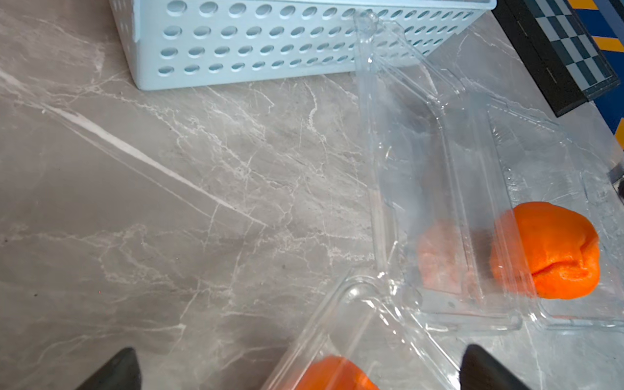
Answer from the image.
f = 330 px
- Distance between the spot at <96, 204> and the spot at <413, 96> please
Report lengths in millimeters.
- 274mm
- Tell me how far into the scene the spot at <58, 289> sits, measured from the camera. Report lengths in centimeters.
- 14.9cm
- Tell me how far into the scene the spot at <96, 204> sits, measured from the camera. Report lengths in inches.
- 6.6in
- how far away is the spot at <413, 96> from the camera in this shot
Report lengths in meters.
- 0.317m
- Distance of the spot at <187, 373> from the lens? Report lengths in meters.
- 0.163m
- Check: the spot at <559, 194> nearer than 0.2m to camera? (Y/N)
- N
